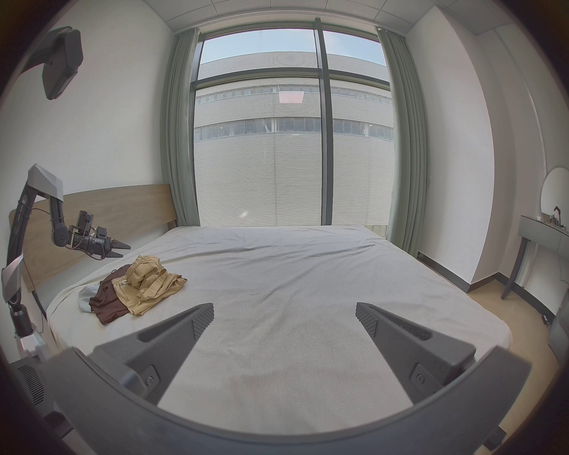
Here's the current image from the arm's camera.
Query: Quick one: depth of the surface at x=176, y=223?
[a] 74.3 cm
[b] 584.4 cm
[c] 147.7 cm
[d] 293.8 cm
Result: c
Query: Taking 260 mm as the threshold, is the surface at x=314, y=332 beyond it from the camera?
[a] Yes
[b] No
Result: a
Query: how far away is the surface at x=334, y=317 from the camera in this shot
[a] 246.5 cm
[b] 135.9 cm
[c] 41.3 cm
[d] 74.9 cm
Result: c
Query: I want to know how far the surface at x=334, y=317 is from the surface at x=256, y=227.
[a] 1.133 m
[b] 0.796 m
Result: a
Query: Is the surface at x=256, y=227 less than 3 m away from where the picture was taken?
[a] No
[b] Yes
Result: b
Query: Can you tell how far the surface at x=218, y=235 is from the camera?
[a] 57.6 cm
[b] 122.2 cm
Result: b
